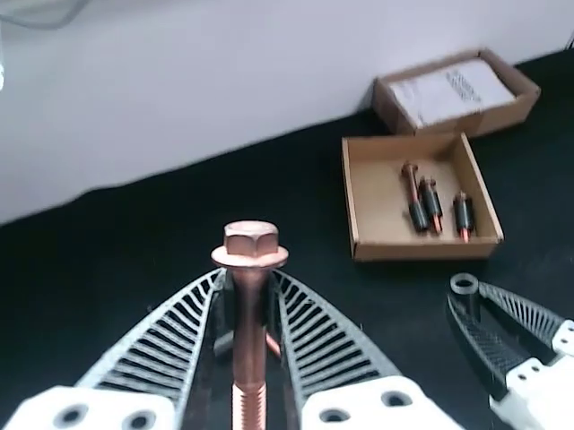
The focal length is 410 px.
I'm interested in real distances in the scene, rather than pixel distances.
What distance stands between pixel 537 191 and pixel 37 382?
622 millimetres

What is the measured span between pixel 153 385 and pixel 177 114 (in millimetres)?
494

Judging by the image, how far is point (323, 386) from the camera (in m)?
0.082

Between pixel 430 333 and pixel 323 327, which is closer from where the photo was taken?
pixel 323 327

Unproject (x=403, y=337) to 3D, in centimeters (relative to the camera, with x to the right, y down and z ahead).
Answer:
(12.6, 13.1, 41.6)

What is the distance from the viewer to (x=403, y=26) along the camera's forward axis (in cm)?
58.2

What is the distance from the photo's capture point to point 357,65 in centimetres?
59.9

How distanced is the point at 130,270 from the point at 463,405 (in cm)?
37.0

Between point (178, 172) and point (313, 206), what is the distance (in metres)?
0.197

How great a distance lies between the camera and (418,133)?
1.842 ft

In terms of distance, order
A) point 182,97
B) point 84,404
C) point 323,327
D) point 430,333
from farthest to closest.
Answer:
point 182,97 > point 430,333 > point 323,327 > point 84,404

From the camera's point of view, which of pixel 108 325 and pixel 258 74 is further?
pixel 258 74

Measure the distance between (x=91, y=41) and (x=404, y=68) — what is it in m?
0.448

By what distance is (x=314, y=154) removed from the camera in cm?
59.1

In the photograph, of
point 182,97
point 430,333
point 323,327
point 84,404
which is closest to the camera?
point 84,404

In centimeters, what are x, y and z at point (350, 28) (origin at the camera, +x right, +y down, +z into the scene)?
(9.5, -24.1, 54.7)

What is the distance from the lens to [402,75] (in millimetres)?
636

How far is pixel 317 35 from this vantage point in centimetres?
53.5

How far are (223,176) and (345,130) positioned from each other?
0.662 feet

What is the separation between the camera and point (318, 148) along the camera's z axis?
1.965 ft

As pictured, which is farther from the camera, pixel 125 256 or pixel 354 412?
pixel 125 256

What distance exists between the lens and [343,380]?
84 mm

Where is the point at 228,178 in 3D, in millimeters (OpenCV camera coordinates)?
(-70, -41, 562)
